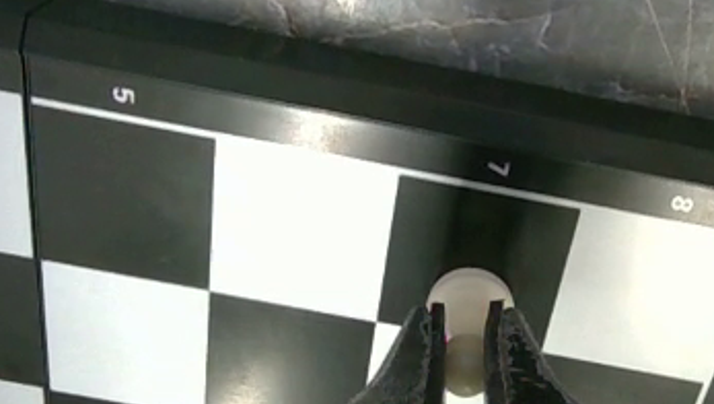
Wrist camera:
Operator: How far away does the surface at (476, 279) sit from the point where this was shot?
Robot: About 15.2cm
Operator: Camera-wise, the surface at (531, 192) or the surface at (515, 324), which is closer?
Robot: The surface at (515, 324)
Operator: How far into the scene is the surface at (595, 50), counting from the camera?
Robot: About 15.2cm
Operator: So how far away from us is the surface at (48, 198) in this picture?
Robot: About 16.7cm
